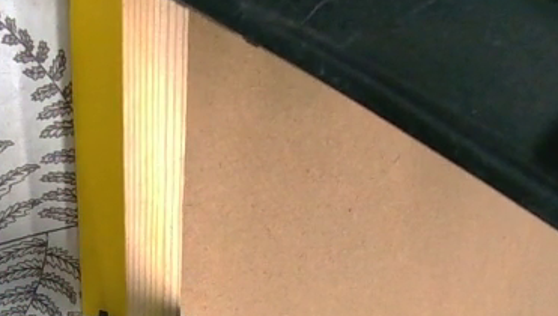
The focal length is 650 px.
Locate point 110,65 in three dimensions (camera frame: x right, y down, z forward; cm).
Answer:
(-3.2, -1.7, 12.1)

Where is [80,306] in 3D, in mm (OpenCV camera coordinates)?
(-47, 35, 146)

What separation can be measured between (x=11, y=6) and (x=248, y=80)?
58 millimetres

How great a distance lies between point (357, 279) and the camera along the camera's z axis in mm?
213

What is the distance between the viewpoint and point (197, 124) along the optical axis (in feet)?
0.485

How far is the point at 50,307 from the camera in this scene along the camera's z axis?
14.0 centimetres

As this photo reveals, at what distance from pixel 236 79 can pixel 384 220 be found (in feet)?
0.270

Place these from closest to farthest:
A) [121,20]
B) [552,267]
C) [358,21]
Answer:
[358,21] → [121,20] → [552,267]

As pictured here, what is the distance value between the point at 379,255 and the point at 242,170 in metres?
0.074

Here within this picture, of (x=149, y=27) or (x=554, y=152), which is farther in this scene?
(x=149, y=27)

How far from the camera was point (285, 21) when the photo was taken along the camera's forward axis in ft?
0.277

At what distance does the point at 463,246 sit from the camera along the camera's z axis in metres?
0.253

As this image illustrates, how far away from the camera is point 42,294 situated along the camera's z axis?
137 mm

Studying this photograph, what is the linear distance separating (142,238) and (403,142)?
3.98 inches

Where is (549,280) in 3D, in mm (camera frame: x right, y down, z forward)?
(122, 57, 319)

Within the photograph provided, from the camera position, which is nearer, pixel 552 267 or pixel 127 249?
pixel 127 249

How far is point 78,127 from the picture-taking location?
0.428ft

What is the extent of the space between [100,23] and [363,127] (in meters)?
0.092

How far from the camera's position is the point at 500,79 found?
3.44 inches

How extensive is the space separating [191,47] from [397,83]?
6.6 cm

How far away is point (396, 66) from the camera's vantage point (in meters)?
0.087

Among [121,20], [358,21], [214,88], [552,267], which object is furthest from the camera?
[552,267]
